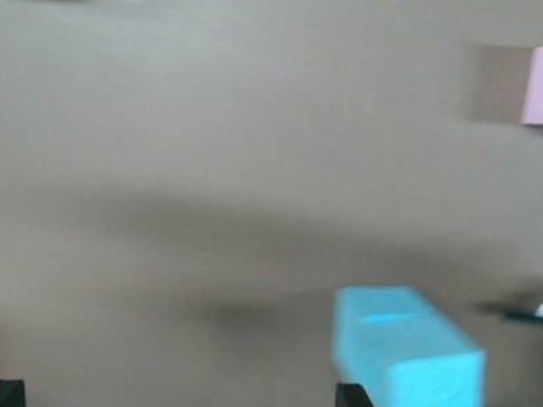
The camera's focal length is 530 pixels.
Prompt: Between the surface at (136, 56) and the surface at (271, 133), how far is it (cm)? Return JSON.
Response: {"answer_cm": 11.8}

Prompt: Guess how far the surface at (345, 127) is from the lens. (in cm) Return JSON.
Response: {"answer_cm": 41.9}

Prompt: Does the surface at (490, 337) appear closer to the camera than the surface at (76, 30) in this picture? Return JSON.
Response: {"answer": false}

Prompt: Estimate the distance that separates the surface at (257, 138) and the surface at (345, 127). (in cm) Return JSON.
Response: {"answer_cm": 7.0}

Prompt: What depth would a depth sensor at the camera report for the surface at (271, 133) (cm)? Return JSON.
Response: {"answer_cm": 41.0}

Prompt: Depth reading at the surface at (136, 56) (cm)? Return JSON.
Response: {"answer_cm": 38.2}

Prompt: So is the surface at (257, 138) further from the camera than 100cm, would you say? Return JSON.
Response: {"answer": false}

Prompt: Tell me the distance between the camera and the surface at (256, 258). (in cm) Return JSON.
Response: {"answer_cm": 43.0}

